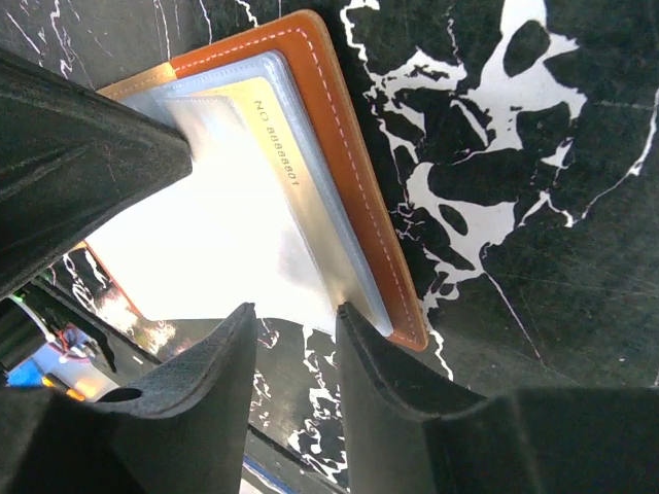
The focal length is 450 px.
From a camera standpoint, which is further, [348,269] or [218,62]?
[348,269]

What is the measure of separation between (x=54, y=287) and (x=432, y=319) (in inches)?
14.40

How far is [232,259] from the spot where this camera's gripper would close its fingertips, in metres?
0.04

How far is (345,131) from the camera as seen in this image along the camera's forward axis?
0.349 feet

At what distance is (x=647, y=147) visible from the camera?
8.4 cm

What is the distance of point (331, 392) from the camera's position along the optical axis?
212 millimetres

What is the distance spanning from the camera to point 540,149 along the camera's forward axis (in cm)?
9.4

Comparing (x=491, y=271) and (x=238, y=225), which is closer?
(x=491, y=271)

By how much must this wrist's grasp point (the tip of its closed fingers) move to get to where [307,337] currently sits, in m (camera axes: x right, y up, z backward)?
(0.002, -0.018, -0.043)

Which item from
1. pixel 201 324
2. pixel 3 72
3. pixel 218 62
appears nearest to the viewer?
pixel 3 72

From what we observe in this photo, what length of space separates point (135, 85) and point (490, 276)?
12.5 centimetres

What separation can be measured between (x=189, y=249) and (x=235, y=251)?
2.5 centimetres

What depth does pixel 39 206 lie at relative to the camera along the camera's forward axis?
0.12m

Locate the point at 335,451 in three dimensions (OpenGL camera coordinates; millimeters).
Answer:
(3, -118, -257)

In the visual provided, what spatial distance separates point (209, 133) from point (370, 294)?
0.228 ft

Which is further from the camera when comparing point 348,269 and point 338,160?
point 348,269

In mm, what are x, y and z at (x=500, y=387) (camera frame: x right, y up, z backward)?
(55, -45, -146)

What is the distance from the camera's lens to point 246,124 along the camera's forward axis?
0.12m

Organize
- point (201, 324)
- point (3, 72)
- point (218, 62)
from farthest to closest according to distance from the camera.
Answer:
1. point (201, 324)
2. point (218, 62)
3. point (3, 72)

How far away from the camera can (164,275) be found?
0.20 meters

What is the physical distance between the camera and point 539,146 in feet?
0.31

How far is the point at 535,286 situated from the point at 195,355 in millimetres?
85

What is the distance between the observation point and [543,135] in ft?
0.30

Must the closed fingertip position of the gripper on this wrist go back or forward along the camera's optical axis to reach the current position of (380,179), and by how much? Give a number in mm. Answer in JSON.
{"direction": "back", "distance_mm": 29}

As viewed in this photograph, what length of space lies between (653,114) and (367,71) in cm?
5.5

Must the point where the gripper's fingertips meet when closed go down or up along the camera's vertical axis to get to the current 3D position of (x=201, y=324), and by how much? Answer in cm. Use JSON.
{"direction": "down", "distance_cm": 2.4}

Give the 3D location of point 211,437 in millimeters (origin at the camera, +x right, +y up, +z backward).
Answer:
(-17, -28, -63)
